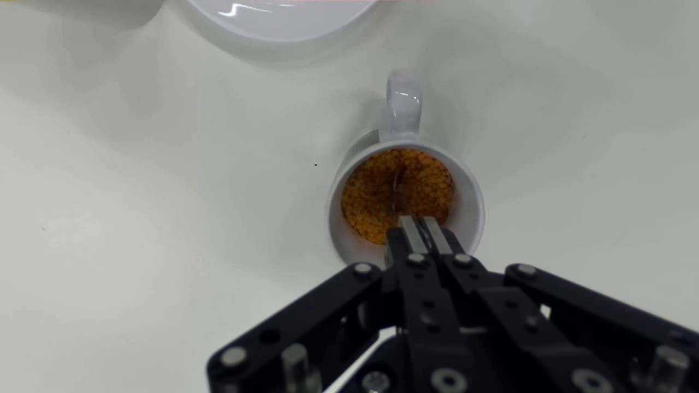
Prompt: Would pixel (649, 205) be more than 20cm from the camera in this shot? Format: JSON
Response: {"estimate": true}

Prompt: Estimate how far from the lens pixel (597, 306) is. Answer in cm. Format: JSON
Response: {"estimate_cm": 10}

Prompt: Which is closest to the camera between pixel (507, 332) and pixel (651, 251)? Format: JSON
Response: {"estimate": "pixel (507, 332)"}

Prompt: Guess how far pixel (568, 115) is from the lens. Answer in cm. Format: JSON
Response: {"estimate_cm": 28}

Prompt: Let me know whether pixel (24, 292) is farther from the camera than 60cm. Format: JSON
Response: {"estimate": false}

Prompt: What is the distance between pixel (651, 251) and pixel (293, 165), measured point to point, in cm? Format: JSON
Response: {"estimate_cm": 30}

